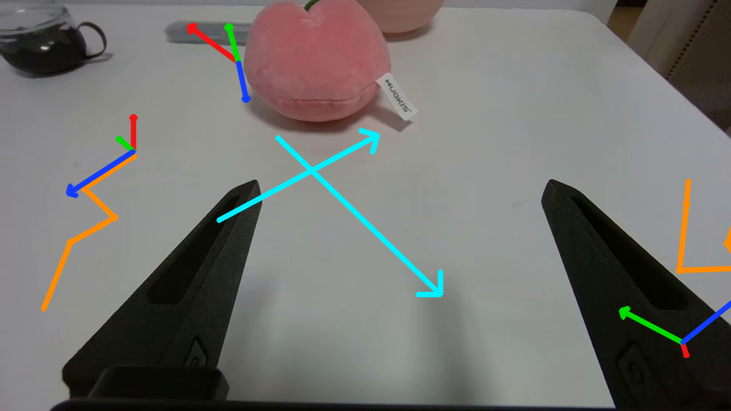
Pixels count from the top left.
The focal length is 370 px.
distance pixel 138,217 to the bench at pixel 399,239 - 179 mm
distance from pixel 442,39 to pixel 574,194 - 417 mm
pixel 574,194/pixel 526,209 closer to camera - pixel 574,194
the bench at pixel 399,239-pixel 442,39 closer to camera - the bench at pixel 399,239
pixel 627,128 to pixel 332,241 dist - 285 mm
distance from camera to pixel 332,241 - 238 mm
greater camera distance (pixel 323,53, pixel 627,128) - pixel 627,128
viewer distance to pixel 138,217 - 253 mm
